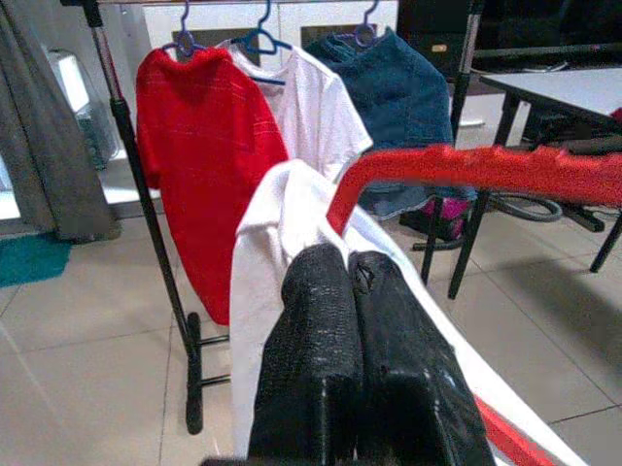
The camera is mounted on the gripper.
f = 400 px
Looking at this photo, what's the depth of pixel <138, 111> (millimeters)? 698mm.
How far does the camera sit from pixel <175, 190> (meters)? 0.739m.
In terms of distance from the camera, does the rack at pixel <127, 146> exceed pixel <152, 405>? No.
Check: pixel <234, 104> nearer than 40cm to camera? No.
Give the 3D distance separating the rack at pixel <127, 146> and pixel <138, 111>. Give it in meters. 0.076m.
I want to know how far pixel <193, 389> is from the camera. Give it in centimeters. 90.2cm.
